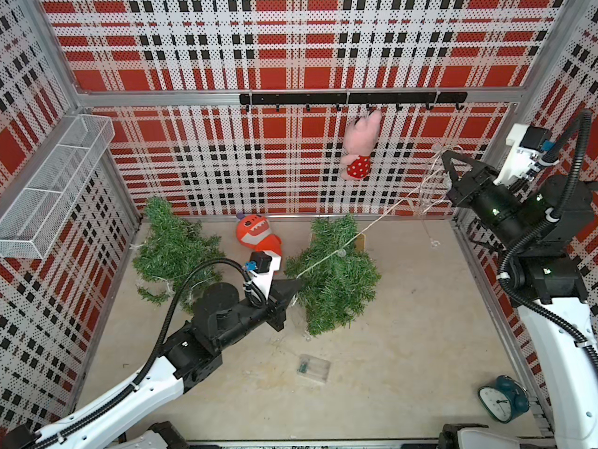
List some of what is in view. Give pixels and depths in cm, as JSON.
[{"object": "white wire mesh basket", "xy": [84, 147], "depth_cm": 81.6}, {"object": "black hook rail", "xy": [338, 100], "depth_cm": 90.7}]
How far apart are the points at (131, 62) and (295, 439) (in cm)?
99.4
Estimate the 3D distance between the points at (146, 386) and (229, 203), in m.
0.856
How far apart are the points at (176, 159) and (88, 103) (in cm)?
27.5
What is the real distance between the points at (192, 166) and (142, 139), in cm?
16.6
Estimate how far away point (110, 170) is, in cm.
107.5
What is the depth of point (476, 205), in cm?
53.7
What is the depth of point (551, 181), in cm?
43.6
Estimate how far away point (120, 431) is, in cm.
46.5
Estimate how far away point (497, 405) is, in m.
0.790
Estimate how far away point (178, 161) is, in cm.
110.3
